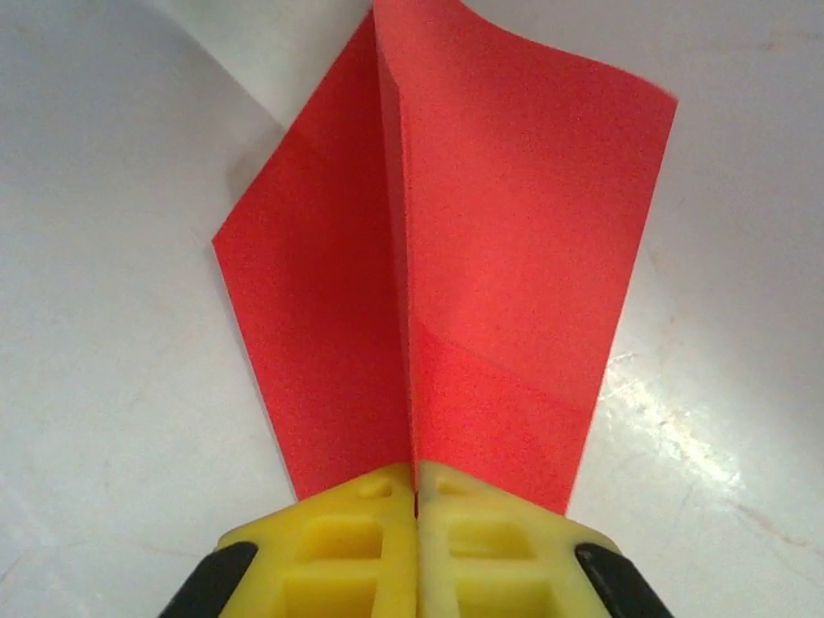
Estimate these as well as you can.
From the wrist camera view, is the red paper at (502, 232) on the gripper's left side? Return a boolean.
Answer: false
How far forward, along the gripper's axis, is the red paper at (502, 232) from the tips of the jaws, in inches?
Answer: about 2.2 in
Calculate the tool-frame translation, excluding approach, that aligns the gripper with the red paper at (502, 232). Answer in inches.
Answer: 0.9 in to the right, 1.2 in up
